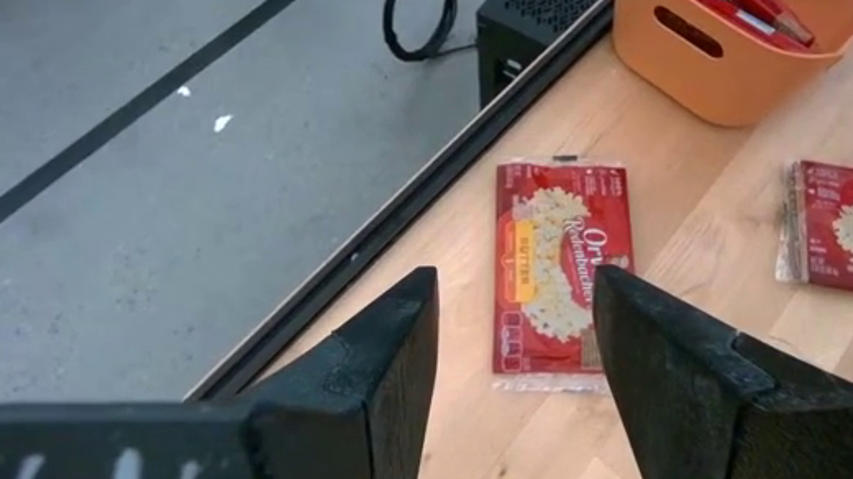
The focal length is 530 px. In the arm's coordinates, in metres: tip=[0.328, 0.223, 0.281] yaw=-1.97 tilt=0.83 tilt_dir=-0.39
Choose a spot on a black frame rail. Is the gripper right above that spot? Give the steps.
Black frame rail: at (440, 176)
Where the gripper would land: (499, 419)
Error right in the picture ≈ -0.043 m
Error up in the picture ≈ 0.177 m
Picture right, in the arm's axes = (cos(yaw), sin(yaw)) = (cos(-1.97), sin(-1.97)) = (-0.389, -0.921)
Picture up, in the arm's axes = (-sin(yaw), cos(yaw)) = (0.921, -0.389)
Move = error right × picture right + error up × picture up = -0.043 × (-0.389, -0.921) + 0.177 × (0.921, -0.389) = (0.180, -0.029) m
New position = tip + move = (0.328, 0.223) + (0.180, -0.029) = (0.508, 0.194) m
Distance to move = √(0.180² + (-0.029)²) = 0.182 m
Lined up (within 0.02 m)? 0.182 ≥ 0.02, so no
